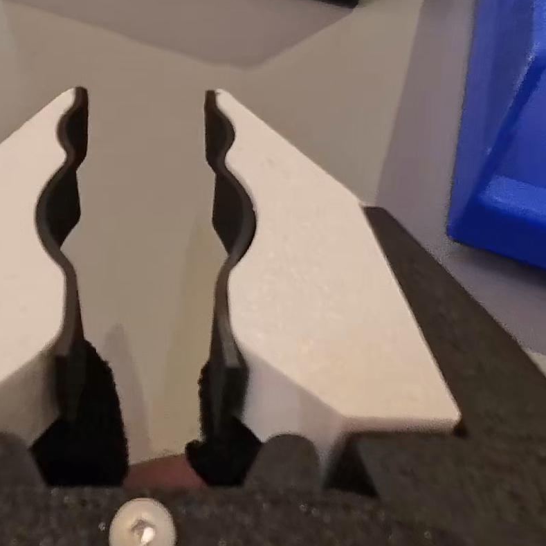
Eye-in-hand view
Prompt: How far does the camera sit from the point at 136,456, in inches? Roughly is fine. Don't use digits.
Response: Eight inches.

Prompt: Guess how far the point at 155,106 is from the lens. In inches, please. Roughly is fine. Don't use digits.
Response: Ten inches.

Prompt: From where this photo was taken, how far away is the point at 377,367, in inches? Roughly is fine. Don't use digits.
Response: Three inches.

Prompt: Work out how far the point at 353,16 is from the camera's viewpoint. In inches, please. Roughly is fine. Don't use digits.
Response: Thirteen inches.

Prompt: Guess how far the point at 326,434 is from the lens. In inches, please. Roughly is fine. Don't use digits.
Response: Three inches.

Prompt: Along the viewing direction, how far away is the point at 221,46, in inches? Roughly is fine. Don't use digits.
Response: Twelve inches.

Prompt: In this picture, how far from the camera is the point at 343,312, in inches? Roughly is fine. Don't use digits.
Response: Three inches.

